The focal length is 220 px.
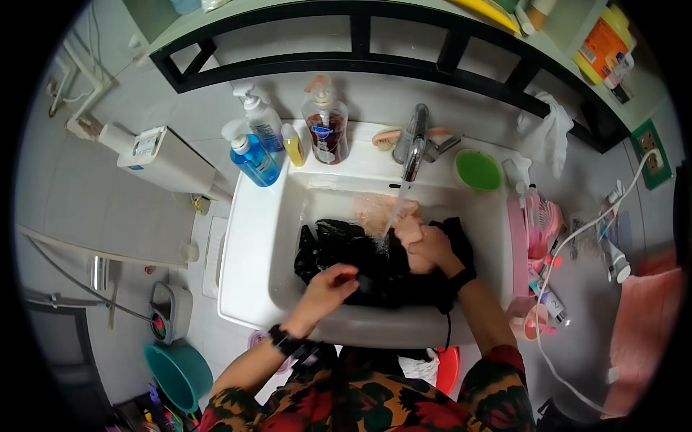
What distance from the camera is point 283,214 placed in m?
0.495

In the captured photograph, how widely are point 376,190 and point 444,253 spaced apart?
238mm

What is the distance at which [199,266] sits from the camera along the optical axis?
4.087 feet

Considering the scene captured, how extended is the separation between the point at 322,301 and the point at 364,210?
309mm

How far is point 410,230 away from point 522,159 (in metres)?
0.418

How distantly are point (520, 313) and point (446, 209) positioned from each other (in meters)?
0.352

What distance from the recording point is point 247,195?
1.583 feet

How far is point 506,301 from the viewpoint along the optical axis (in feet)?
1.367

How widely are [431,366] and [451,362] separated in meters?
0.084

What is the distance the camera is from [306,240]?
0.537 meters

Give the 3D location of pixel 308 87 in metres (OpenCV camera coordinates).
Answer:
(-0.067, -0.187, 0.281)

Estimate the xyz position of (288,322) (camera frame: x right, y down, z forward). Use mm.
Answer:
(-96, 159, 288)

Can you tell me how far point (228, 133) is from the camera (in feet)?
1.029

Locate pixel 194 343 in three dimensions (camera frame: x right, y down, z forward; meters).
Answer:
(-1.123, 0.906, 1.053)

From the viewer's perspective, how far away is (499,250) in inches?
18.11

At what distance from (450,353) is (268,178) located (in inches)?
35.74

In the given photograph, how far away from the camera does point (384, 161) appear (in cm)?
52.0

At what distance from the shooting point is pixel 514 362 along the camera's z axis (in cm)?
20.4
